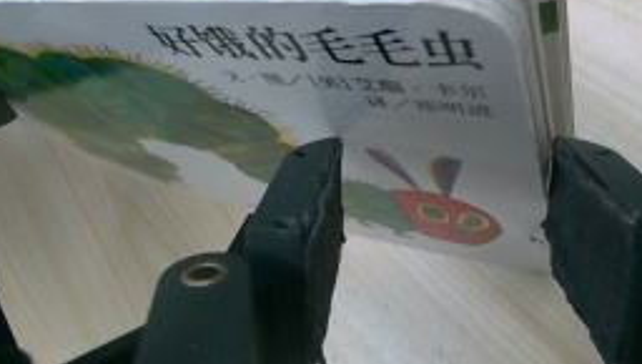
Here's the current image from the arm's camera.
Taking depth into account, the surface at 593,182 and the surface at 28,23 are ten centimetres apart.
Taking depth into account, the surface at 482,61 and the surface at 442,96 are one centimetre apart.
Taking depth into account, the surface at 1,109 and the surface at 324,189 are twelve centimetres apart.
